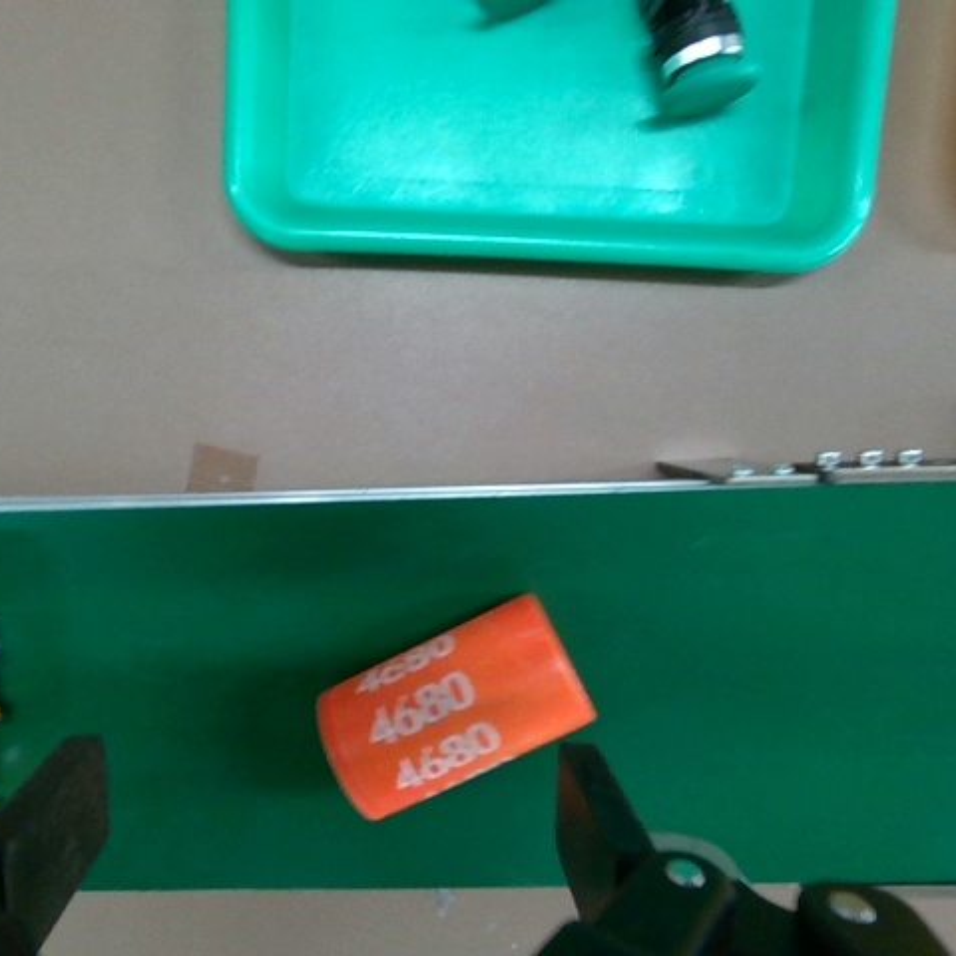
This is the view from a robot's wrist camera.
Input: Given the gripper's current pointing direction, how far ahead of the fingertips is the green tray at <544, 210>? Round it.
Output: 18 centimeters
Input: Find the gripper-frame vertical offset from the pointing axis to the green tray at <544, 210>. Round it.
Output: 15 centimeters up
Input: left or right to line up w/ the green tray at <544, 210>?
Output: right
